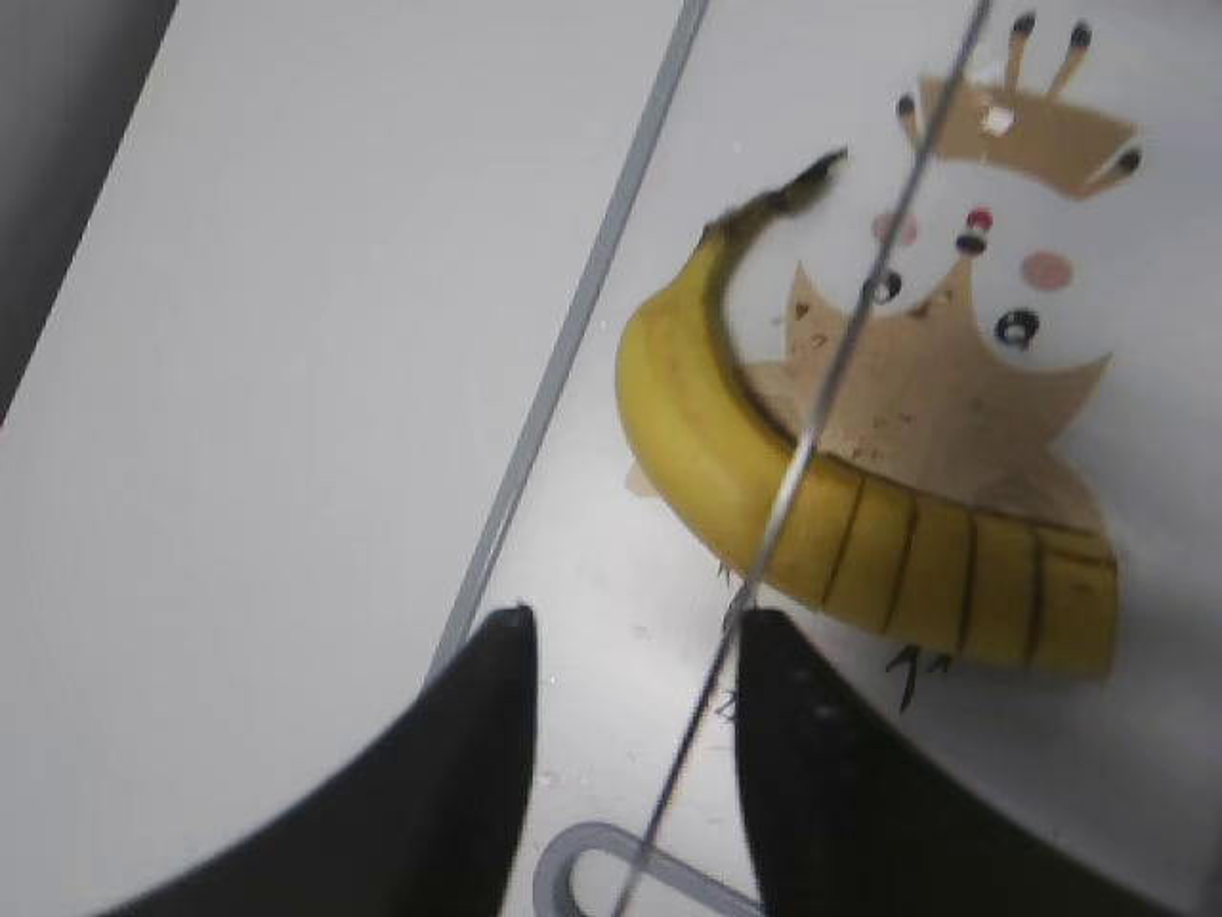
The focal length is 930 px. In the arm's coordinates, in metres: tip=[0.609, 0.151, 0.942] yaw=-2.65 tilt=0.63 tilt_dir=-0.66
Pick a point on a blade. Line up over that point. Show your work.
Blade: pixel (804, 453)
Spot straight below the gripper: (784, 655)
Error right in the image ≈ 0.010 m
Error up in the image ≈ 0.053 m
Image right, in the arm's axes = (cos(yaw), sin(yaw)) = (cos(-2.65), sin(-2.65)) = (-0.882, -0.472)
Image up, in the arm's axes = (-sin(yaw), cos(yaw)) = (0.472, -0.882)
Move = error right * image right + error up * image up = 0.010 * (-0.882, -0.472) + 0.053 * (0.472, -0.882) = (0.016, -0.051) m
Goal = tip + move = (0.609, 0.151) + (0.016, -0.051) = (0.625, 0.100) m
Distance to move = sqrt(0.016^2 + (-0.051)^2) = 0.053 m
Already lined up (within 0.02 m)? 0.053 >= 0.02, so no
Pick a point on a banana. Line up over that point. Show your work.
Banana: pixel (919, 568)
Spot straight below the gripper: (784, 655)
Error right in the image ≈ 0.037 m
Error up in the image ≈ 0.022 m
Image right, in the arm's axes = (cos(yaw), sin(yaw)) = (cos(-2.65), sin(-2.65)) = (-0.882, -0.472)
Image up, in the arm's axes = (-sin(yaw), cos(yaw)) = (0.472, -0.882)
Move = error right * image right + error up * image up = 0.037 * (-0.882, -0.472) + 0.022 * (0.472, -0.882) = (-0.022, -0.037) m
Goal = tip + move = (0.609, 0.151) + (-0.022, -0.037) = (0.587, 0.114) m
Distance to move = sqrt((-0.022)^2 + (-0.037)^2) = 0.043 m
Already lined up (within 0.02 m)? 0.043 >= 0.02, so no
